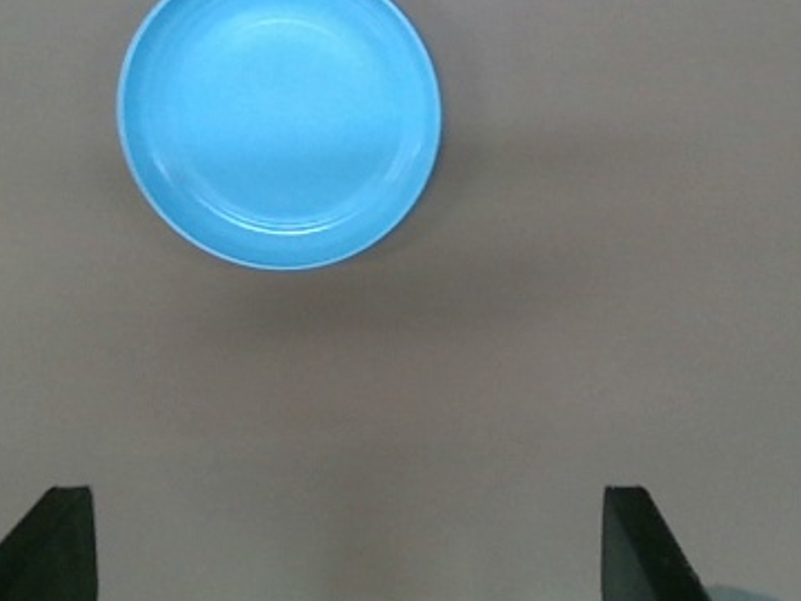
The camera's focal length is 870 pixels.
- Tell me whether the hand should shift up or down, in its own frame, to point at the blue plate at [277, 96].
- To aim directly at the blue plate at [277, 96], the end effector must shift, in its own frame, up.
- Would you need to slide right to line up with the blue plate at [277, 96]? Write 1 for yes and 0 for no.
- 0
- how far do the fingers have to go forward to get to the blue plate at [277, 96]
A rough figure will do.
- Projected onto the approach axis, the distance from the fingertips to the blue plate at [277, 96] comes to 38cm.
